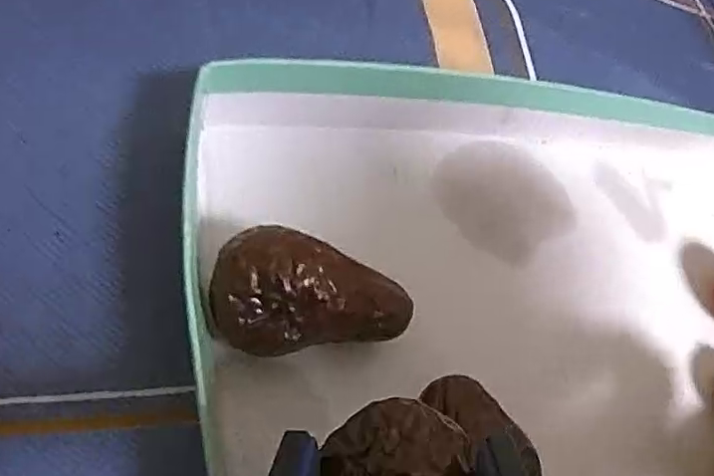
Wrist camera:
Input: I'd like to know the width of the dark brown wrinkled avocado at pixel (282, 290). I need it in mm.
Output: I'd put it at 30 millimeters.
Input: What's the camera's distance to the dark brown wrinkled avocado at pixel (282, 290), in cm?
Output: Roughly 15.1 centimeters from the viewpoint.
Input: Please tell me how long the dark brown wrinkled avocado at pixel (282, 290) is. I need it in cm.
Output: I make the dark brown wrinkled avocado at pixel (282, 290) about 4.8 centimeters.
